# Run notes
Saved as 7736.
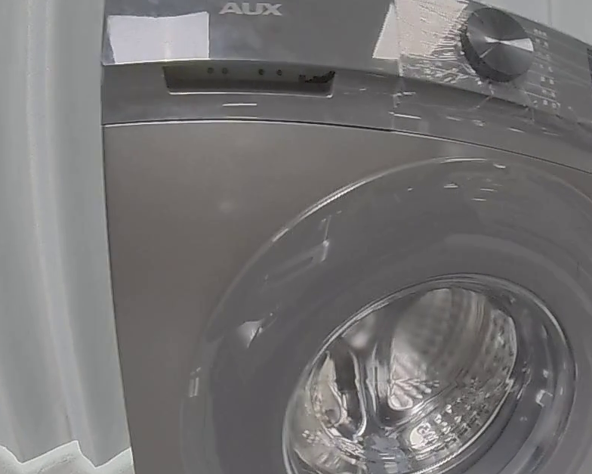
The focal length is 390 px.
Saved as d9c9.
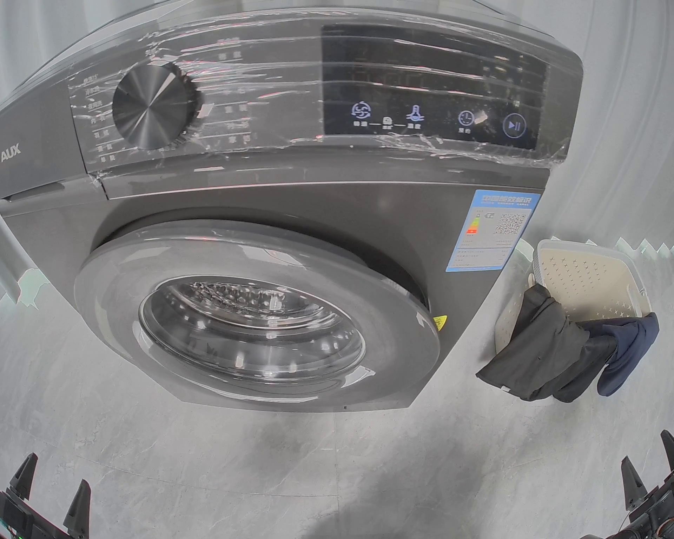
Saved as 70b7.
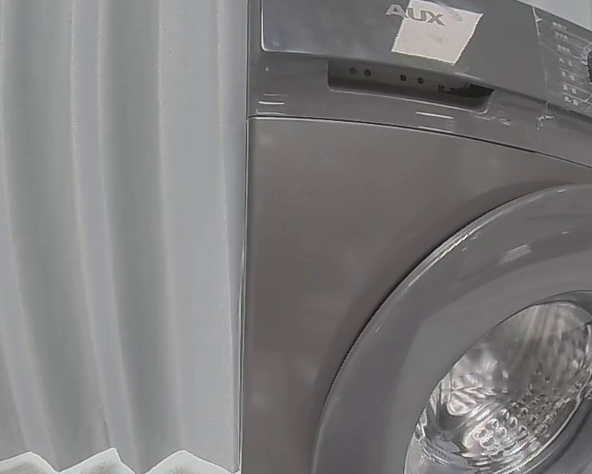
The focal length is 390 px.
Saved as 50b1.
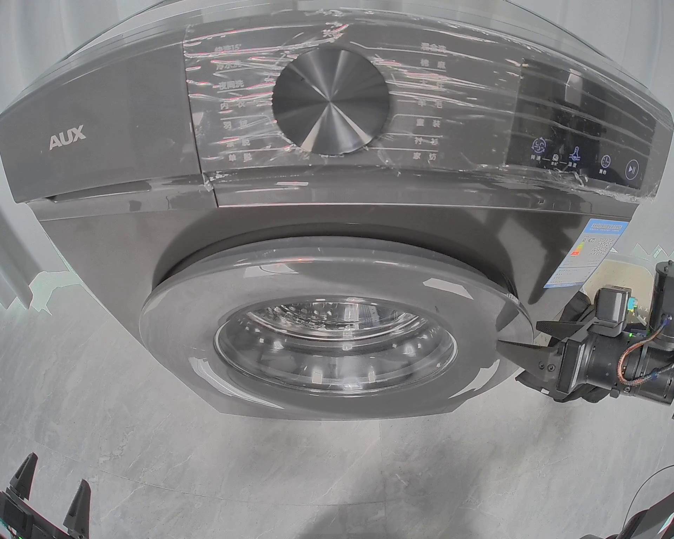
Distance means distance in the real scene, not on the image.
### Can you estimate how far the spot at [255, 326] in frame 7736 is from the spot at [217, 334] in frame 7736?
Roughly 2.9 centimetres.

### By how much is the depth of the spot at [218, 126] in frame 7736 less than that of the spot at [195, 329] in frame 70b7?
47.8 centimetres.

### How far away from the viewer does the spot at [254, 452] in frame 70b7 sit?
Roughly 30.7 centimetres.

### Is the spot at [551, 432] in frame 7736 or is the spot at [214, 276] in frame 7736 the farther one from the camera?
The spot at [551, 432] in frame 7736.

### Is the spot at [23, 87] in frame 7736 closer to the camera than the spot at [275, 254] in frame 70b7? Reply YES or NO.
NO.

